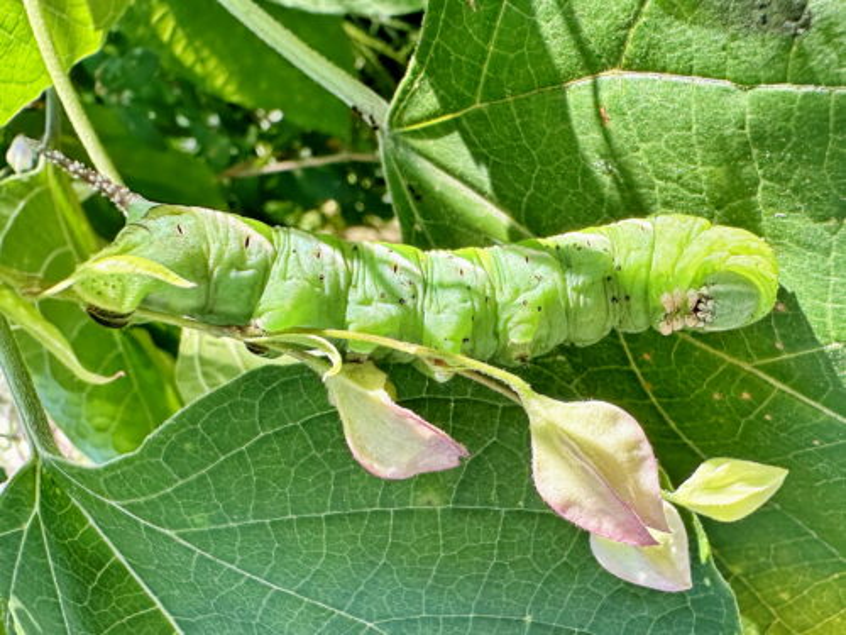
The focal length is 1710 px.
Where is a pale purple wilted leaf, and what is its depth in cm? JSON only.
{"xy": [596, 468], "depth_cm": 21.1}
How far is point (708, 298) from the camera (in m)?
0.235
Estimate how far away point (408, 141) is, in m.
0.262
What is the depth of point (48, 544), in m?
0.249
